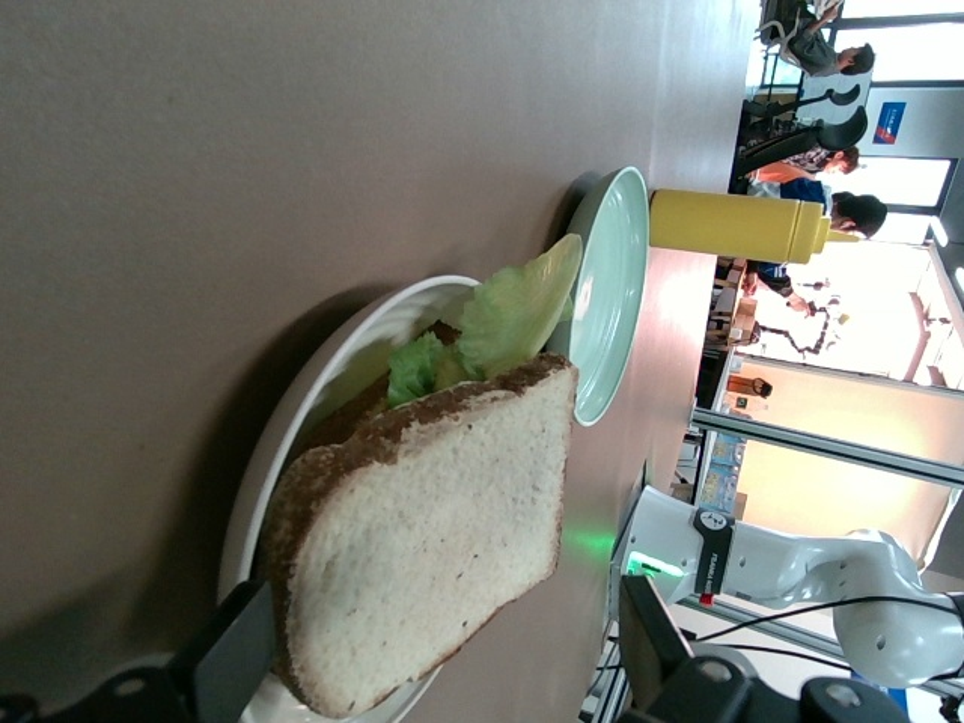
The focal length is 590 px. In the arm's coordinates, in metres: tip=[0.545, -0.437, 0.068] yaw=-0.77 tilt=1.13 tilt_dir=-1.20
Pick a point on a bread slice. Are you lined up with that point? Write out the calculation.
Bread slice: at (402, 530)
Where the gripper would land, going straight down: (357, 551)
Gap right in the image ≈ 0.017 m
Gap up in the image ≈ -0.005 m, after correcting for the viewing angle (in raw pixels, the point is above the landing spot)
Image right, in the arm's axes = (cos(yaw), sin(yaw)) = (cos(-0.77), sin(-0.77)) = (0.718, -0.696)
Image up, in the arm's axes = (-sin(yaw), cos(yaw)) = (0.696, 0.718)
Move = gap right × image right + gap up × image up = 0.017 × (0.718, -0.696) + (-0.005) × (0.696, 0.718) = (0.009, -0.015) m
New position = tip + move = (0.545, -0.437) + (0.009, -0.015) = (0.554, -0.452) m
Distance to move = √(0.009² + (-0.015)²) = 0.017 m
Lined up (within 0.02 m)? 0.017 < 0.02, so yes
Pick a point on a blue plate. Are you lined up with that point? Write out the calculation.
Blue plate: at (583, 335)
Where the gripper would land, going straight down: (357, 551)
Gap right in the image ≈ 0.329 m
Gap up in the image ≈ -0.067 m, after correcting for the viewing angle (in raw pixels, the point is above the landing spot)
Image right, in the arm's axes = (cos(yaw), sin(yaw)) = (cos(-0.77), sin(-0.77)) = (0.718, -0.696)
Image up, in the arm's axes = (-sin(yaw), cos(yaw)) = (0.696, 0.718)
Move = gap right × image right + gap up × image up = 0.329 × (0.718, -0.696) + (-0.067) × (0.696, 0.718) = (0.190, -0.277) m
New position = tip + move = (0.545, -0.437) + (0.190, -0.277) = (0.735, -0.714) m
Distance to move = √(0.190² + (-0.277)²) = 0.336 m
Lined up (within 0.02 m)? 0.336 ≥ 0.02, so no
